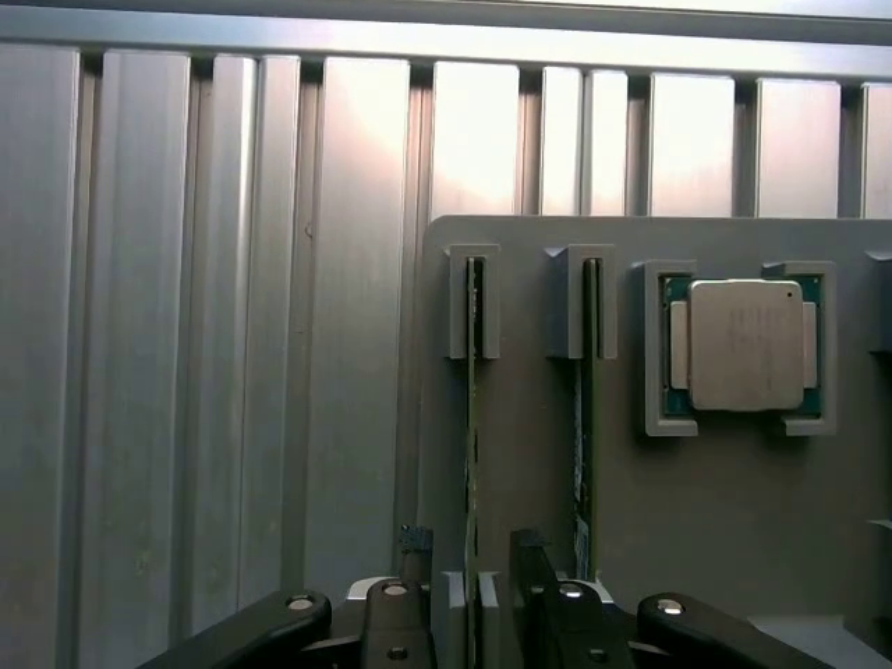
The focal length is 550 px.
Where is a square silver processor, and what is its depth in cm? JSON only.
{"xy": [744, 328], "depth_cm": 17.7}
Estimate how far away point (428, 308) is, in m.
0.20
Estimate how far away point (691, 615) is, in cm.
9.0
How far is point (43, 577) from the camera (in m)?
0.19
